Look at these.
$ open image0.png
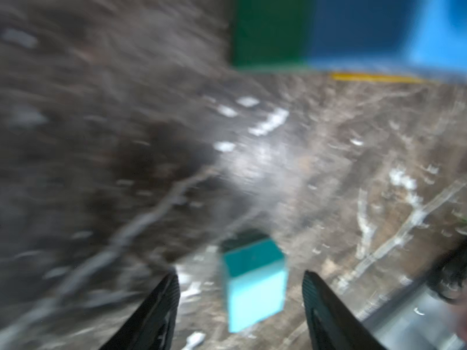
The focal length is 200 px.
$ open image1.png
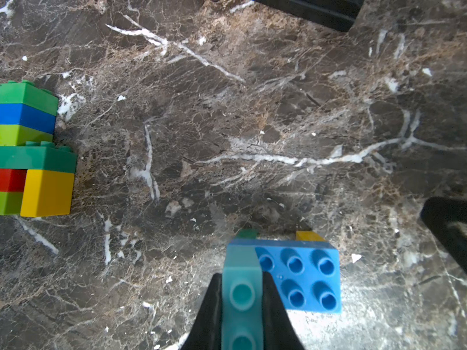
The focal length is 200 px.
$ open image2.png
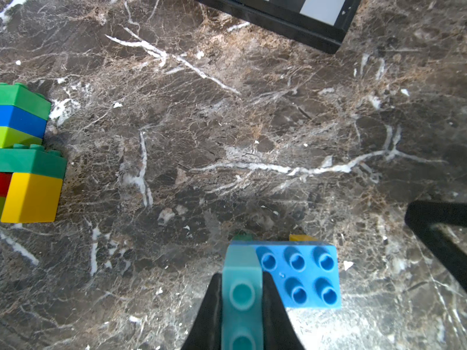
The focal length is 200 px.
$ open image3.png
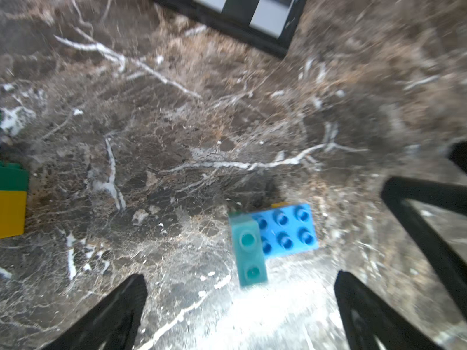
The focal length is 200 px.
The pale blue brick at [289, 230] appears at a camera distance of 5.8 inches.
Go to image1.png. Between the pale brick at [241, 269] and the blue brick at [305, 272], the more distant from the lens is the blue brick.
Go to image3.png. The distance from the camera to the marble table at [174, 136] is 8.3 inches.
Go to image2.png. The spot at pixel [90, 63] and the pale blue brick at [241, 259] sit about 10.2 inches from each other.
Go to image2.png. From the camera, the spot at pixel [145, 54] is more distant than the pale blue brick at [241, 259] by 5.1 inches.
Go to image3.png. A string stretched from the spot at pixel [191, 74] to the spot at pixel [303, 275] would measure 9.2 inches.
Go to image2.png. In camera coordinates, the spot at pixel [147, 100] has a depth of 8.1 inches.
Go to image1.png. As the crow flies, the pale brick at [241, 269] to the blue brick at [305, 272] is 2.1 inches.
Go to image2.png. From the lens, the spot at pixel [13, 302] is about 7.1 inches away.
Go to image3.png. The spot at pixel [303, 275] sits 8.0 inches from the camera.
